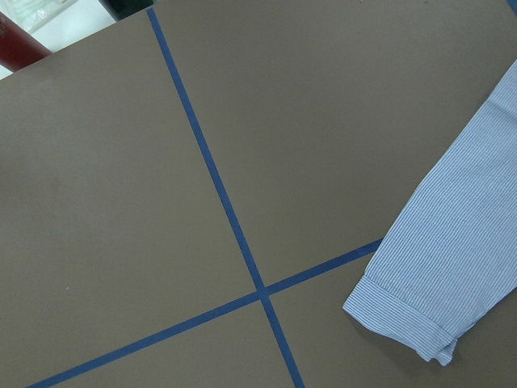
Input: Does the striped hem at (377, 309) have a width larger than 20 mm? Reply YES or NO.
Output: YES
